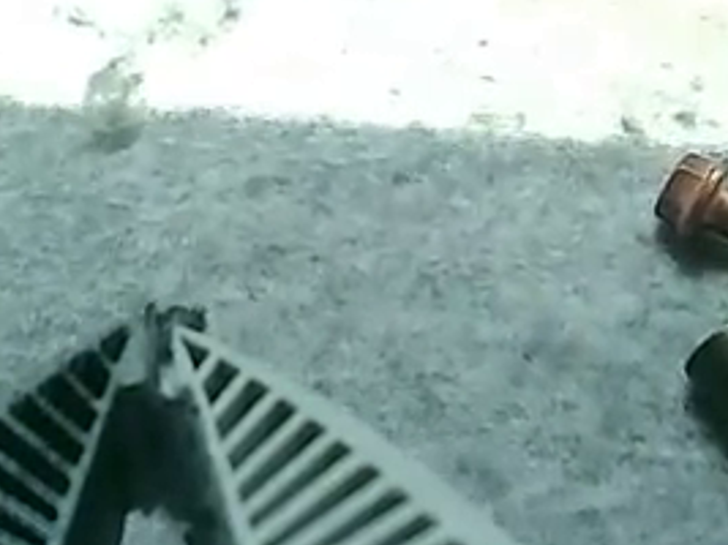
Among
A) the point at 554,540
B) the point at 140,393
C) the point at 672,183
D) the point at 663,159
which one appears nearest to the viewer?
the point at 140,393

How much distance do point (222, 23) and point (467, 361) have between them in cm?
11.7

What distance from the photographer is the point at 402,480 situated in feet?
0.339

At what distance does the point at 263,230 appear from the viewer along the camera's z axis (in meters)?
0.270

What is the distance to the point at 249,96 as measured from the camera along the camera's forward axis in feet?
0.970

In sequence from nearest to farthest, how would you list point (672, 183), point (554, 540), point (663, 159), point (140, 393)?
point (140, 393), point (554, 540), point (672, 183), point (663, 159)

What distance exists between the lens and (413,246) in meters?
0.268

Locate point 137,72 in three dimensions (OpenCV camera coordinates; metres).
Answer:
(-0.056, -0.050, 0.300)

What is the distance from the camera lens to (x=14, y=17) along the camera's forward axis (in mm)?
313

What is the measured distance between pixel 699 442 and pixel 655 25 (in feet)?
0.391

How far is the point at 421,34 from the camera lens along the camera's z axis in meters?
0.311

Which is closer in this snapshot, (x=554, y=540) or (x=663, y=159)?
(x=554, y=540)

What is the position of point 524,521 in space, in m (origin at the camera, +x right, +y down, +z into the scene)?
(0.028, 0.044, 0.230)

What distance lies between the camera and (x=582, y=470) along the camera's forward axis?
237mm

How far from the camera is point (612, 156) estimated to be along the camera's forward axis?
286mm

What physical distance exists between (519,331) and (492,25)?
3.73 inches

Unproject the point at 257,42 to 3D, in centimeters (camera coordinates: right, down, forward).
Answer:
(-2.7, -5.9, 30.8)

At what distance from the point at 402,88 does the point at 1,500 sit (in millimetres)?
212

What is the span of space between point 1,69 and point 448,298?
12.9 centimetres

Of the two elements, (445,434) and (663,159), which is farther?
(663,159)

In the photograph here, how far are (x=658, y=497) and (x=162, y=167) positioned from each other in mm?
126

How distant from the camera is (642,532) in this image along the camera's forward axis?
23.0 centimetres

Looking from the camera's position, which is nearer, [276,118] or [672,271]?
[672,271]
